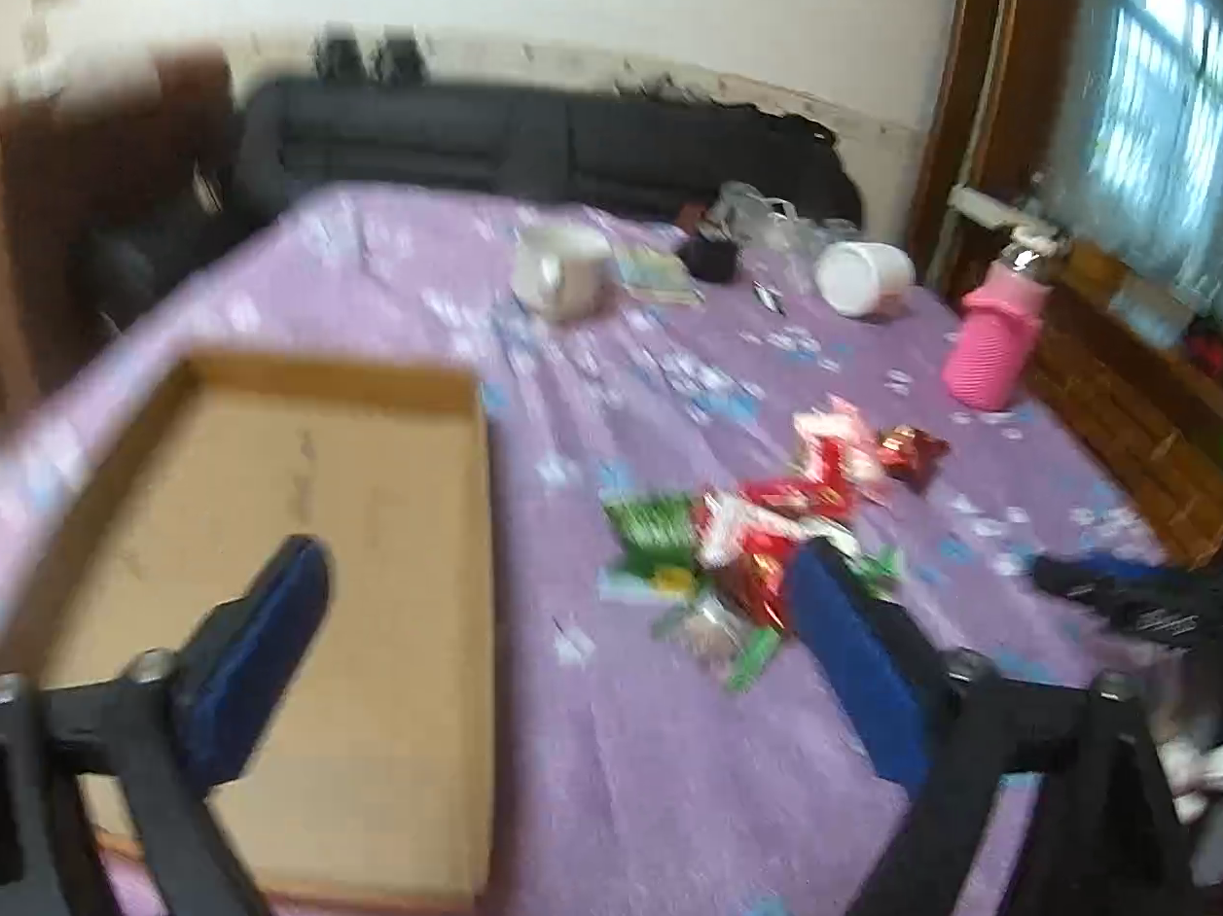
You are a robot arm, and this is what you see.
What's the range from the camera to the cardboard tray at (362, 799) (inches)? The cardboard tray at (362, 799) sits about 6.7in away.
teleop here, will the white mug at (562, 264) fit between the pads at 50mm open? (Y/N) N
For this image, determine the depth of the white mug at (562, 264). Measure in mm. 473mm, roughly.
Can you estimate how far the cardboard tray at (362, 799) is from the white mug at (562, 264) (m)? Roughly 0.395m.
